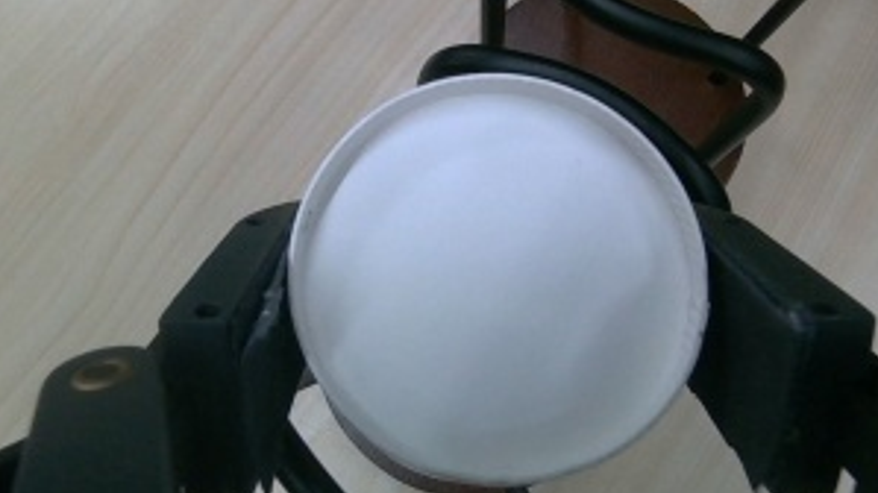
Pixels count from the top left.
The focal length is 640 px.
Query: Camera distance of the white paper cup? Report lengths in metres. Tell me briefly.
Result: It's roughly 0.082 m from the lens.
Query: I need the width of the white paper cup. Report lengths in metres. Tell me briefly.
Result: It measures about 0.052 m.
